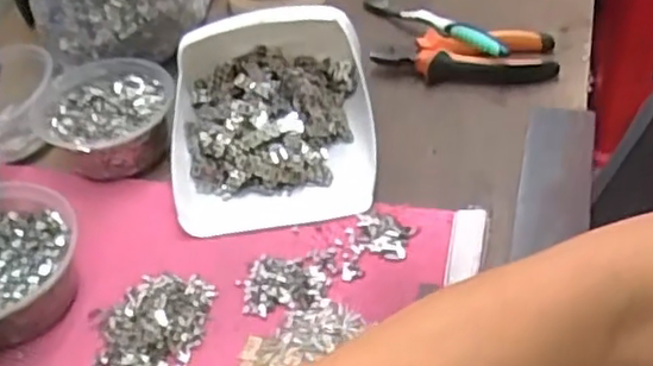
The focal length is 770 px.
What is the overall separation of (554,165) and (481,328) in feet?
0.812

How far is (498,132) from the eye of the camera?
2.017 feet

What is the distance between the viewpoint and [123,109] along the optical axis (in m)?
0.623

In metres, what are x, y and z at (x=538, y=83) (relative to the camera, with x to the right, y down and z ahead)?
(0.175, -0.082, 0.641)

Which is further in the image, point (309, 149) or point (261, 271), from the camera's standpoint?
point (309, 149)

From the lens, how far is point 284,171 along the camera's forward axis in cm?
57.5

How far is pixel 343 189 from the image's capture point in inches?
22.44

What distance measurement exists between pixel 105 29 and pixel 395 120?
25.7 centimetres

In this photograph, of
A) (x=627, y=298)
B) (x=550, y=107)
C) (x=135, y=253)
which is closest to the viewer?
(x=627, y=298)

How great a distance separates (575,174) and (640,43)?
0.801m

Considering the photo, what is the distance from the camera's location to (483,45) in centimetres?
64.3

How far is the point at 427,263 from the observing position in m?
0.517

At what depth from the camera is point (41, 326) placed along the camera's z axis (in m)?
0.513

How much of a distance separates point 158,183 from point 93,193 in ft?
0.176

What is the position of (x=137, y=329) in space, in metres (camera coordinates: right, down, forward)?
(-0.123, 0.096, 0.500)

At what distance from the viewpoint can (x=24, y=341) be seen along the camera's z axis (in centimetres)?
51.0

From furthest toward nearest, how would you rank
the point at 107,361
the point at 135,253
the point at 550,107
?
1. the point at 550,107
2. the point at 135,253
3. the point at 107,361

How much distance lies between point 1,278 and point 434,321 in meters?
0.308

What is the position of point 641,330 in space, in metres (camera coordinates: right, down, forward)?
(0.141, 0.066, 0.349)

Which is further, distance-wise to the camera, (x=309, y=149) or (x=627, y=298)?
(x=309, y=149)

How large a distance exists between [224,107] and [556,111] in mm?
259

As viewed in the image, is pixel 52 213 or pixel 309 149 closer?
pixel 52 213

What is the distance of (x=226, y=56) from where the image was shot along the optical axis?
0.641 meters
